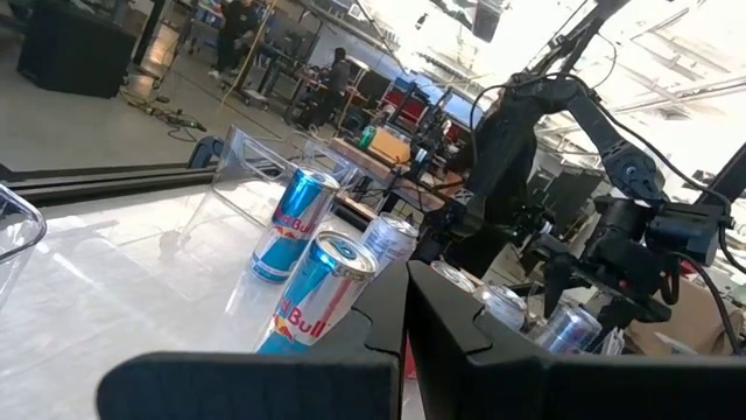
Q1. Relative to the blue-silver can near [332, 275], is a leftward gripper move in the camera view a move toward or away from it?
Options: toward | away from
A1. toward

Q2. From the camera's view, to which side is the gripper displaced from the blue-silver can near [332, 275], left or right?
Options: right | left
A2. right

